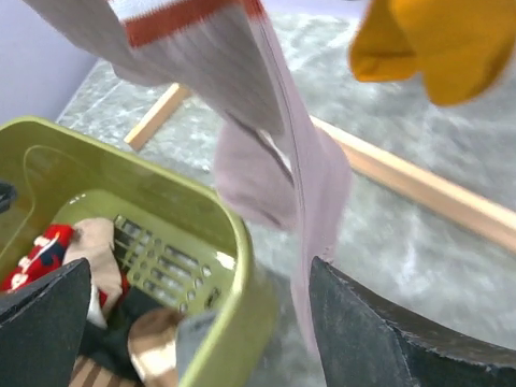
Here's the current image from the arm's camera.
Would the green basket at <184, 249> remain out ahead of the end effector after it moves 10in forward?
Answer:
No.
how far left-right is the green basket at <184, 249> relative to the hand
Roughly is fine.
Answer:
From here, 3cm to the left.
